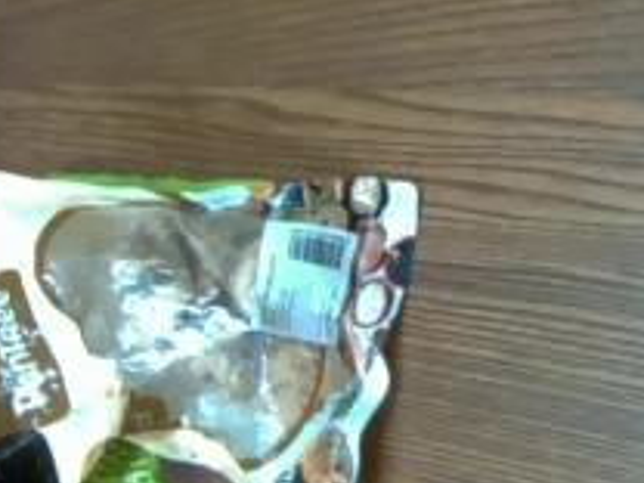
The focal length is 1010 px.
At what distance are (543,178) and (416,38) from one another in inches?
3.59

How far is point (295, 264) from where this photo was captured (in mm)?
449

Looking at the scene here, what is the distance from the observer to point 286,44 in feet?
1.597

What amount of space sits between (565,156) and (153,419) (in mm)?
215

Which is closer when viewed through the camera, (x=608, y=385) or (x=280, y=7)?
(x=608, y=385)

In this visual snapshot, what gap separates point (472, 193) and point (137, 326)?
15.8 centimetres

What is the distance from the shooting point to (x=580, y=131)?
392 mm

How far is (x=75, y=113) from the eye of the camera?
0.569 m

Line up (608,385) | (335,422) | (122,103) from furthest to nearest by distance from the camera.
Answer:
(122,103), (335,422), (608,385)

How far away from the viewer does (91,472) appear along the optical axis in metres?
0.479

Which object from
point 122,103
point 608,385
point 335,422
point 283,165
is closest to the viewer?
point 608,385

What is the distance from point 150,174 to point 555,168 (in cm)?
22.2

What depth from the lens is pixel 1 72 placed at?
0.609 meters

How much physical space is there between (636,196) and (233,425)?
20.1cm

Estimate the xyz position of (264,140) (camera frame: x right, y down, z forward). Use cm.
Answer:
(-2.5, -4.8, 48.9)

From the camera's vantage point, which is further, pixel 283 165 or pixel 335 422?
pixel 283 165

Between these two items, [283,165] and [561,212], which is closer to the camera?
[561,212]

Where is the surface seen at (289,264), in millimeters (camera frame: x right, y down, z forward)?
(-12, 9, 450)

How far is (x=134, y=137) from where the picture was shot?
54.1 cm

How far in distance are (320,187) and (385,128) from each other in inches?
1.61

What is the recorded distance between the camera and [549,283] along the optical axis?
0.396 metres

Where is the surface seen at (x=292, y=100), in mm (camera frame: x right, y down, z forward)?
(-13, -67, 482)

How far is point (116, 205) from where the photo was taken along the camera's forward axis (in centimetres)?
48.1
